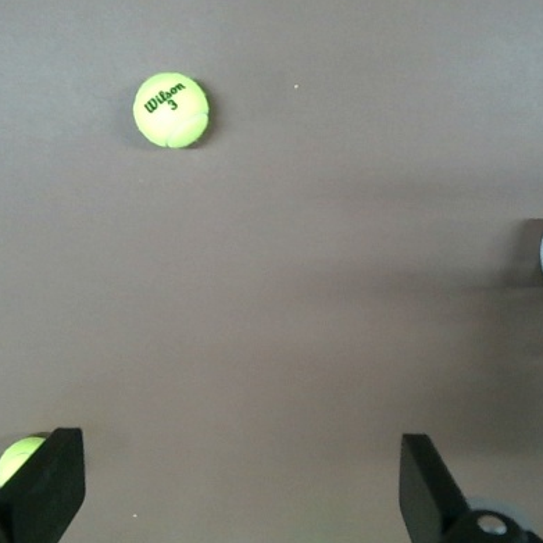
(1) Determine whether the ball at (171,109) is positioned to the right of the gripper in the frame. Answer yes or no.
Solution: no
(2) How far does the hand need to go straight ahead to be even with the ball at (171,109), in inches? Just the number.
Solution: 12.9
